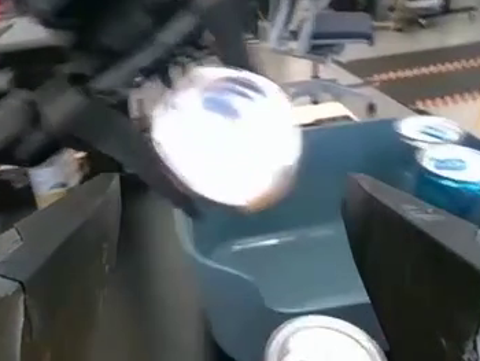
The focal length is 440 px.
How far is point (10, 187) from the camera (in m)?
0.60
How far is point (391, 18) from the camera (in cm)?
430.2
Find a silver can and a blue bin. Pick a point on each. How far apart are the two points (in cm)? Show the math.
Silver can: pixel (314, 339), depth: about 22.2 cm
Blue bin: pixel (272, 257), depth: about 45.4 cm
Offset in the image plane: about 3.9 cm
Depth offset = 45.4 - 22.2 = 23.2 cm
Straight-line distance = sqrt(offset in the image plane^2 + depth offset^2) = sqrt(3.9^2 + 23.2^2) = 23.5 cm
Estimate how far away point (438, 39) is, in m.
3.87
